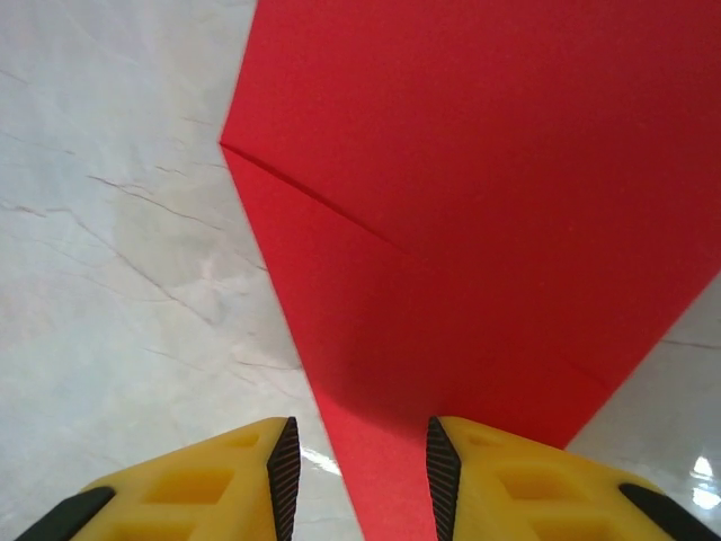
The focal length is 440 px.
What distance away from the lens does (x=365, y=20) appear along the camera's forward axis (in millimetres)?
81

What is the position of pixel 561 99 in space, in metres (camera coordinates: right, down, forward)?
(0.034, -0.028, 0.072)

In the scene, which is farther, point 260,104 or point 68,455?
point 68,455

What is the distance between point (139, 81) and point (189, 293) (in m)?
0.054

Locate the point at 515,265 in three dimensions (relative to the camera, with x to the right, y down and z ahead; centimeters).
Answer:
(3.0, -0.1, 8.2)

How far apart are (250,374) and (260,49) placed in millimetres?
79

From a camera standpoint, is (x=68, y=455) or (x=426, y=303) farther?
(x=68, y=455)

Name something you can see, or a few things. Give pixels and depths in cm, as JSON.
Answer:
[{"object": "paper", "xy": [484, 203], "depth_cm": 8.1}]

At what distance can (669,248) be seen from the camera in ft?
0.232

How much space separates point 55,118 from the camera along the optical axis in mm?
123

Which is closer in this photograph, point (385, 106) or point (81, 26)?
point (385, 106)

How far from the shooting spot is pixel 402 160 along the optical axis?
8.5cm

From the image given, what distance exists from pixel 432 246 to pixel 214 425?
87 mm

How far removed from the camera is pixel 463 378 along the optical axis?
0.302 feet

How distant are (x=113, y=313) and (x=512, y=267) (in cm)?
11.7

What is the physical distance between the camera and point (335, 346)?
0.341 feet

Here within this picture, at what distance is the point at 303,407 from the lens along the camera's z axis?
0.113 m

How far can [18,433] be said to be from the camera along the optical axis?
0.184 meters
